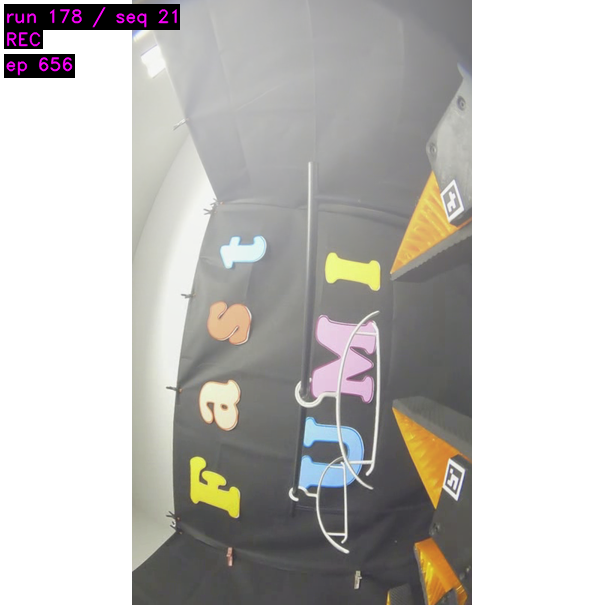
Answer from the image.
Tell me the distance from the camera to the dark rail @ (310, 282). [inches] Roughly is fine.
15 inches
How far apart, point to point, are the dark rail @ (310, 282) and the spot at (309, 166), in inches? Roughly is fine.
7 inches
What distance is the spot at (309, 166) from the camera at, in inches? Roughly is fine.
13 inches
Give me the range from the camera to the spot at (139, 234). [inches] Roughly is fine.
66 inches
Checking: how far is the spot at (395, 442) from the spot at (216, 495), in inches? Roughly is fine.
38 inches
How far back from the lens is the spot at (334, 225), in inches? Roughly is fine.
47 inches
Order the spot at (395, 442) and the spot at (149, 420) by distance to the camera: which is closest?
the spot at (395, 442)
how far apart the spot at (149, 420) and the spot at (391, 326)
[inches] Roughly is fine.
67 inches
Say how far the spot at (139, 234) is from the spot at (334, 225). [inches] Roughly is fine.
76 inches
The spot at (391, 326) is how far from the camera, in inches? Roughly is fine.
39 inches
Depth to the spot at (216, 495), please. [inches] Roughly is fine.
30 inches
